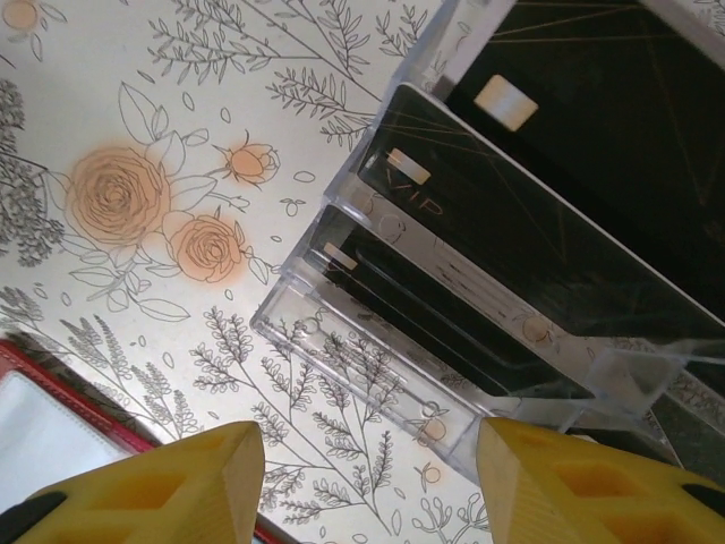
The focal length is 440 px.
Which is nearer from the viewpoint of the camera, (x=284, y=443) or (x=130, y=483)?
(x=130, y=483)

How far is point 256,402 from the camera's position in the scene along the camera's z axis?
0.184 metres

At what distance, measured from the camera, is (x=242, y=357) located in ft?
0.598

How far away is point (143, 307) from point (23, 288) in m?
0.048

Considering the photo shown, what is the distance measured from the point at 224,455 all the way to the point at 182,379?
0.394 ft

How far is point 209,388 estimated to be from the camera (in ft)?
0.598

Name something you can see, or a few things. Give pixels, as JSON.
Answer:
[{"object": "black credit cards", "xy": [544, 226]}, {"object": "clear plastic rack", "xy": [340, 350]}, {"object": "black credit card", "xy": [510, 244]}]

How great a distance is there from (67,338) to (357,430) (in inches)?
4.92

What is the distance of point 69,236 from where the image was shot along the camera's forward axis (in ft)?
0.578

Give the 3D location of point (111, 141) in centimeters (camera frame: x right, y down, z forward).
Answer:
(-10.1, -5.2, 17.5)

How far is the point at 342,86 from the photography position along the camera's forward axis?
0.583ft

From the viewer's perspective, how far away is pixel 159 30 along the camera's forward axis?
0.568ft

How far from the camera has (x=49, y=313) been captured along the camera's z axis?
0.178m

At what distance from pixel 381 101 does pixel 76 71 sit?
0.121m

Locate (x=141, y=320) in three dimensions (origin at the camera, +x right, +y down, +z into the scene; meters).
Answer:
(-0.092, 0.020, 0.179)

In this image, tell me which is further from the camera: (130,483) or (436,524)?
(436,524)

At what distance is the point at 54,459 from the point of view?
0.176 m

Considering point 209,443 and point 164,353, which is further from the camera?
point 164,353
